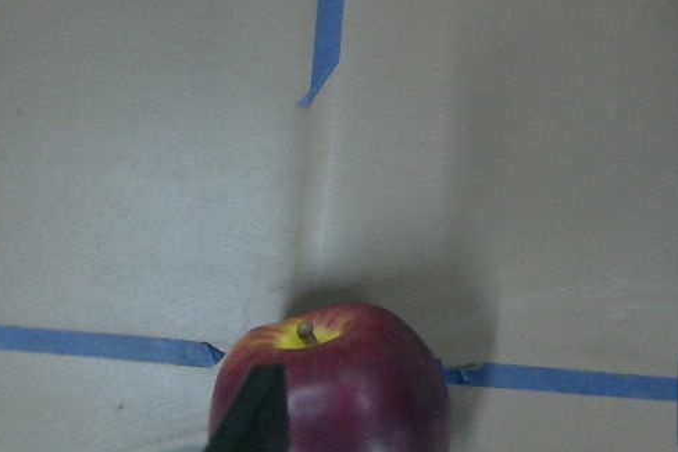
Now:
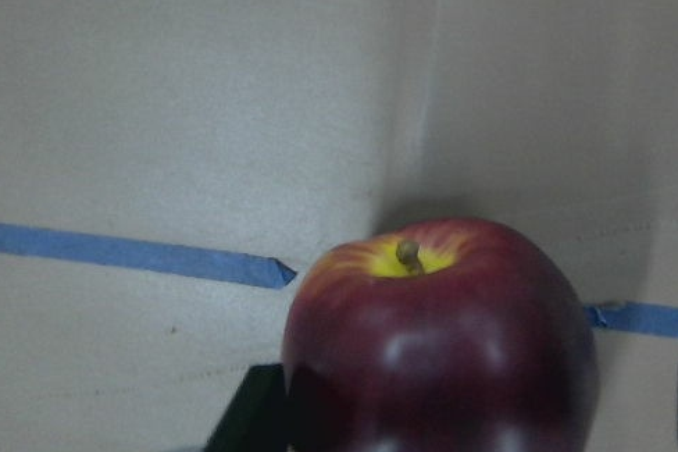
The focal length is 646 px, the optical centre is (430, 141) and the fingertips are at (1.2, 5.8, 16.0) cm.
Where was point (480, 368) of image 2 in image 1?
[353, 414]
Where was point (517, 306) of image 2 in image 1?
[380, 367]
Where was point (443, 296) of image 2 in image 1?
[326, 361]
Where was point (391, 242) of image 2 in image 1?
[294, 324]
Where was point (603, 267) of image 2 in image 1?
[464, 336]
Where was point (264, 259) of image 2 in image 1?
[198, 343]
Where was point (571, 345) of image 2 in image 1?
[423, 395]
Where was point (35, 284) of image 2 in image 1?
[1, 374]
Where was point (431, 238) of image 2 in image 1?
[326, 319]
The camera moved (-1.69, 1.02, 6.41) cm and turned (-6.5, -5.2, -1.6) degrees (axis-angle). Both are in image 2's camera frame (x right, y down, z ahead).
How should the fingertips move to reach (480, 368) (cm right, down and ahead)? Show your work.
Same point in image 1: (353, 414)
Lens distortion: small
Corrected for the turn = (353, 414) rotated by (6.5, 5.2, 1.6) degrees = (408, 328)
Shift in x = 408 − 480 = -72 px
Pixels from centre = 408 − 430 = -22 px
Depth = (focal length × move right − pixels from centre × move ahead) ÷ shift = (646 × (-1.69) − (-22) × 6.41) ÷ (-72) = (-1091.74 − (-141.02)) ÷ (-72) = -950.72 ÷ (-72) = 13.2 cm
Right of the camera = (x − centre x) × depth ÷ focal length = (480 − 430) × 13.2 ÷ 646 = 1.0 cm
Down from the camera = (y − centre y) × depth ÷ focal length = (368 − 141) × 13.2 ÷ 646 = 4.6 cm
From the fingertips = (right, down, depth) − fingertips = (1.0, 4.6, 13.2) − (1.2, 5.8, 16.0) = (-0.2, -1.2, -2.8) cm
Would closing now pinch that exact spot? maybe
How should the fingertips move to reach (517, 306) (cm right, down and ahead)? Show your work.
Same point in image 1: (380, 367)
Lens distortion: small
Corrected for the turn = (380, 367) rotated by (6.5, 5.2, 1.6) degrees = (434, 286)
Shift in x = 434 − 517 = -83 px
Pixels from centre = 434 − 430 = 4 px
Depth = (focal length × move right − pixels from centre × move ahead) ÷ shift = (646 × (-1.69) − 4 × 6.41) ÷ (-83) = (-1091.74 − 25.64) ÷ (-83) = -1117.38 ÷ (-83) = 13.5 cm
Right of the camera = (x − centre x) × depth ÷ focal length = (517 − 430) × 13.5 ÷ 646 = 1.8 cm
Down from the camera = (y − centre y) × depth ÷ focal length = (306 − 141) × 13.5 ÷ 646 = 3.4 cm
From the fingertips = (right, down, depth) − fingertips = (1.8, 3.4, 13.5) − (1.2, 5.8, 16.0) = (0.6, -2.4, -2.5) cm
Would closing now pinch that exact spot? no
